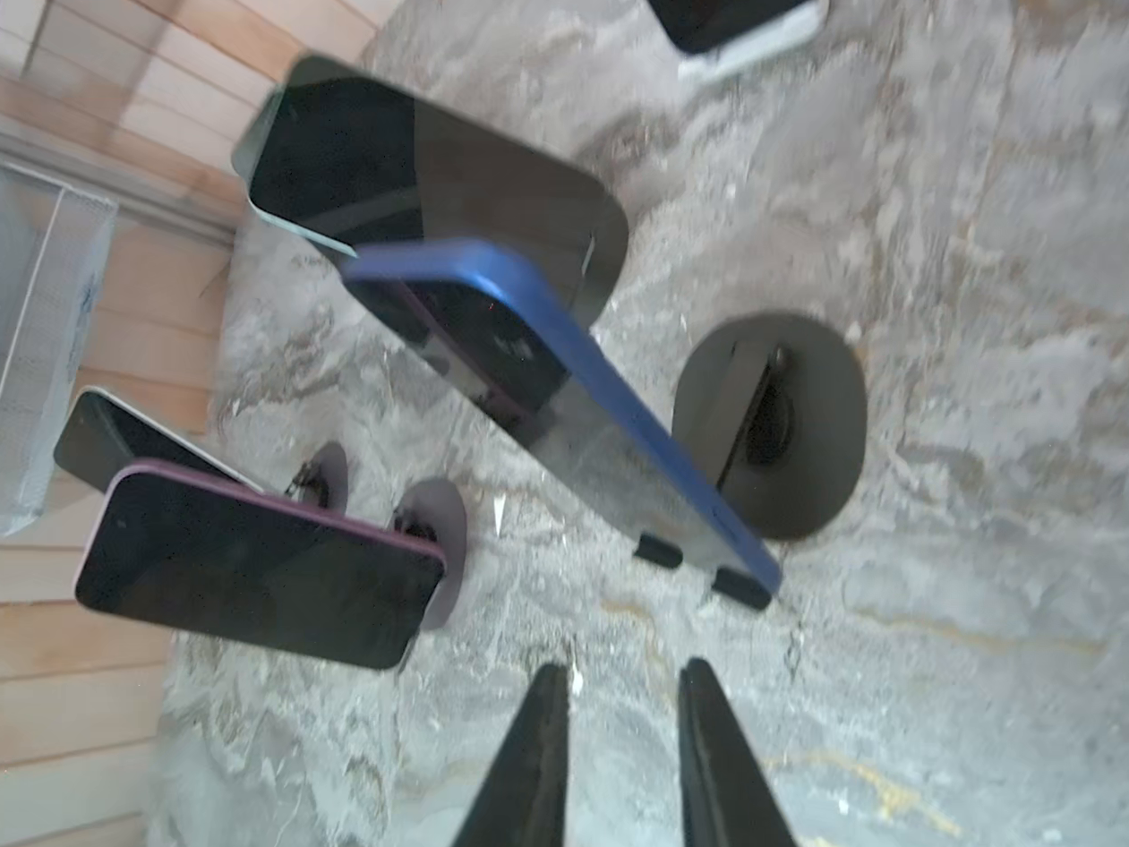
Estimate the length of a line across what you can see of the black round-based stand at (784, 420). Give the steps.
Actual size ≈ 8.2 cm
Opposite edges: (711, 333), (849, 497)
Apparent size = √((849 - 711)² + (497 - 333)²) = 214 px
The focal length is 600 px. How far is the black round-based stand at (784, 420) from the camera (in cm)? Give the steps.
Distance = focal length × actual size / apparent size = 600 × 8.2 / 214 = 23.0 cm
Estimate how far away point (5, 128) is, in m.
0.681
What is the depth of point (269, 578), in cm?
27.8
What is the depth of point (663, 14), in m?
0.263
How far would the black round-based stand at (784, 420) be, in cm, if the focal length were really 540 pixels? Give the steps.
Distance = focal length × actual size / apparent size = 540 × 8.2 / 214 = 20.7 cm
